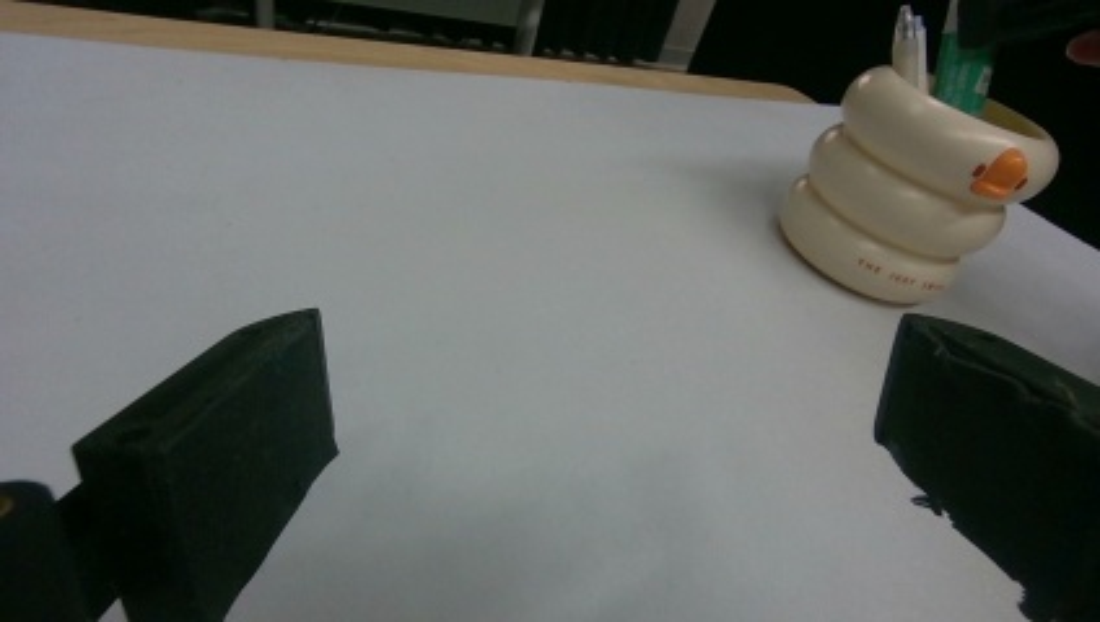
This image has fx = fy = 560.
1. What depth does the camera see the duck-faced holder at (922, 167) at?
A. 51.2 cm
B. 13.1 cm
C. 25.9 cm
C
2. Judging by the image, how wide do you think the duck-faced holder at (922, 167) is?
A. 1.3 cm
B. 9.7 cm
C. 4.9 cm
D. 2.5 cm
B
